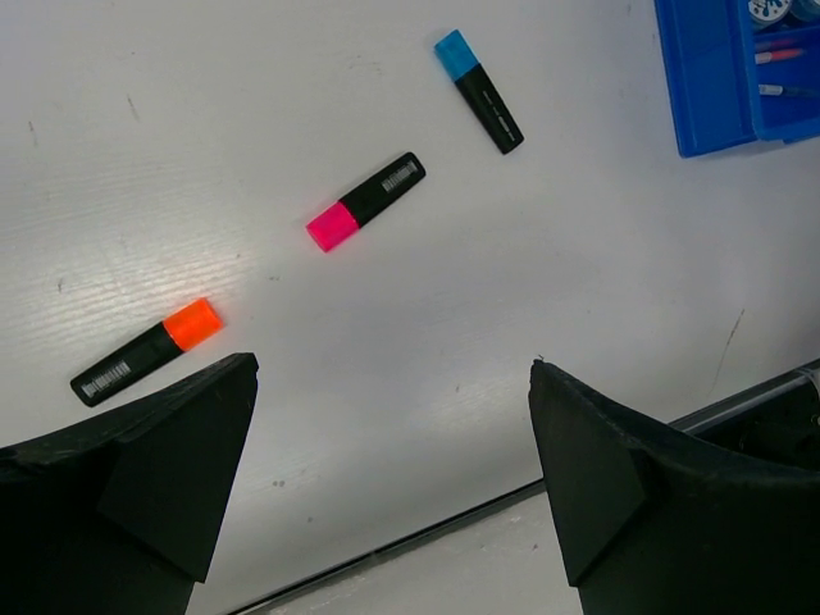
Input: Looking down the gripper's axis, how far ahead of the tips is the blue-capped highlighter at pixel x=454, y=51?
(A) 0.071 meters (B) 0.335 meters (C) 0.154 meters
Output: B
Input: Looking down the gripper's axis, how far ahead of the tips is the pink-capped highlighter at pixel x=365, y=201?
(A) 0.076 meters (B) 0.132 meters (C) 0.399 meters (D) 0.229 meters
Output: D
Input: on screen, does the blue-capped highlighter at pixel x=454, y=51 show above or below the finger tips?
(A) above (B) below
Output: A
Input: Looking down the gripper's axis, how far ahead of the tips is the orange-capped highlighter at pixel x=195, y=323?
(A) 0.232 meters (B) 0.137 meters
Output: B
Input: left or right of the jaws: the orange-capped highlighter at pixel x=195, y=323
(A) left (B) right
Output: A
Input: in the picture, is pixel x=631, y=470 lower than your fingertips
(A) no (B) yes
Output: B
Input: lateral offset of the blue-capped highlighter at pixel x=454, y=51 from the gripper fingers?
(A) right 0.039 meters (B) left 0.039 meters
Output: A
